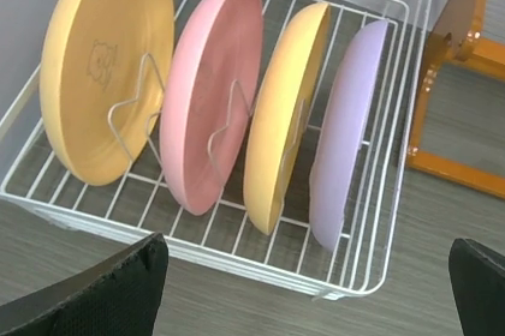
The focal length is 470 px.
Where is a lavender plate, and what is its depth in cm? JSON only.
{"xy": [346, 131], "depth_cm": 30.6}
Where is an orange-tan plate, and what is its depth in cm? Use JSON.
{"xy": [100, 59], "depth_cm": 38.6}
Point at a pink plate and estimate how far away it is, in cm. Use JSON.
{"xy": [212, 95], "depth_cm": 41.1}
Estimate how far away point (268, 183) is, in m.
0.318
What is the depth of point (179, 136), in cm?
30.9
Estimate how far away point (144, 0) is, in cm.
41.1
